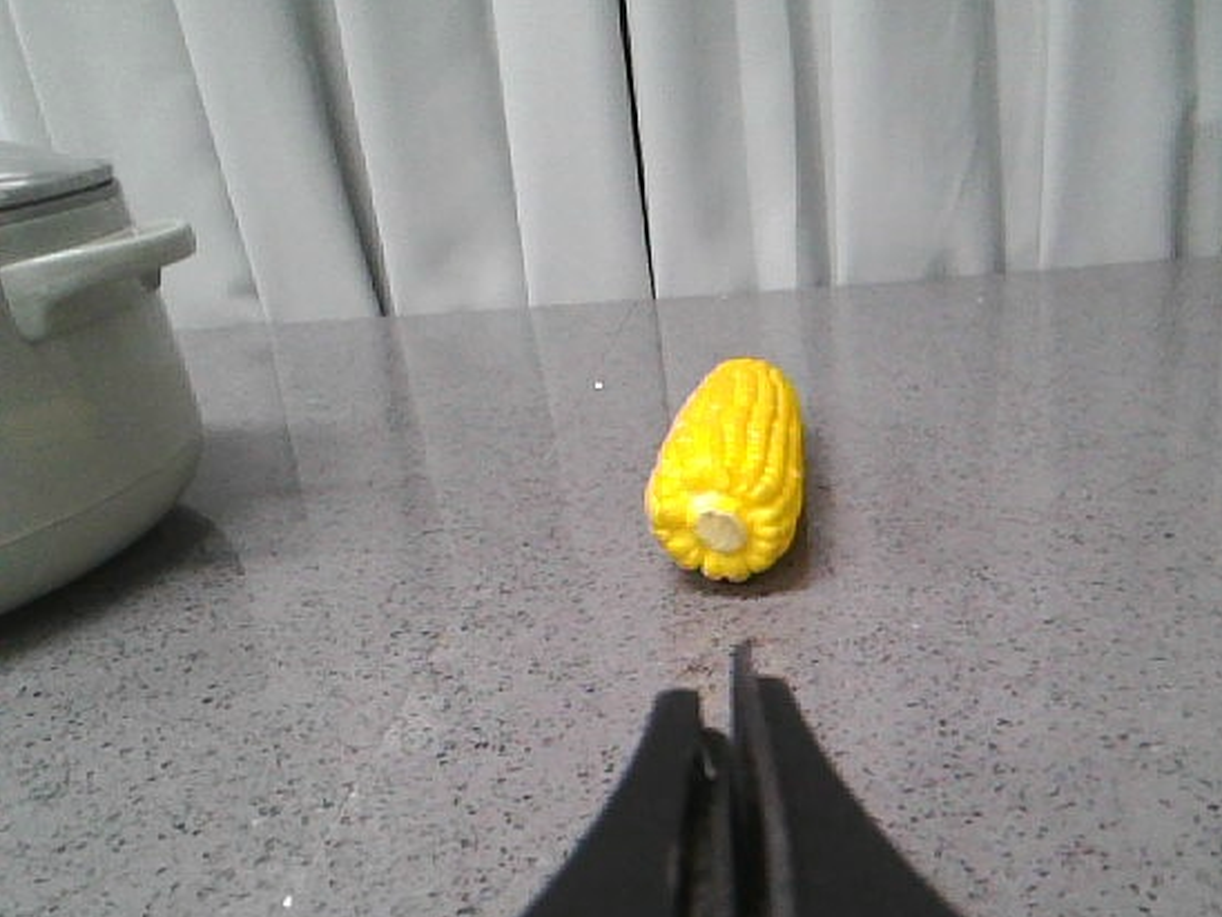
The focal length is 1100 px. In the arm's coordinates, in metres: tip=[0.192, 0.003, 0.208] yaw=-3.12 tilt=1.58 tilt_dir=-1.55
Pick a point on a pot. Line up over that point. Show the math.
Pot: at (99, 422)
Spot straight below the gripper: below the picture
Error right in the picture ≈ -0.218 m
Error up in the picture ≈ 0.264 m
Picture right, in the arm's axes = (cos(yaw), sin(yaw)) = (cos(-3.12), sin(-3.12)) = (-1.000, -0.022)
Picture up, in the arm's axes = (-sin(yaw), cos(yaw)) = (0.022, -1.000)
Move = error right × picture right + error up × picture up = -0.218 × (-1.000, -0.022) + 0.264 × (0.022, -1.000) = (0.224, -0.259) m
Target = tip + move = (0.192, 0.003) + (0.224, -0.259) = (0.416, -0.256) m
Distance to move = √(0.224² + (-0.259)²) = 0.342 m
Lined up already (within 0.02 m)? 0.342 ≥ 0.02, so no
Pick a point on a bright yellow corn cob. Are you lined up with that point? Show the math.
Bright yellow corn cob: at (728, 478)
Spot straight below the gripper: below the picture
Error right in the picture ≈ -0.004 m
Error up in the picture ≈ 0.226 m
Picture right, in the arm's axes = (cos(yaw), sin(yaw)) = (cos(-3.12), sin(-3.12)) = (-1.000, -0.022)
Picture up, in the arm's axes = (-sin(yaw), cos(yaw)) = (0.022, -1.000)
Move = error right × picture right + error up × picture up = -0.004 × (-1.000, -0.022) + 0.226 × (0.022, -1.000) = (0.009, -0.226) m
Target = tip + move = (0.192, 0.003) + (0.009, -0.226) = (0.201, -0.223) m
Distance to move = √(0.009² + (-0.226)²) = 0.226 m
Lined up (within 0.02 m)? 0.226 ≥ 0.02, so no
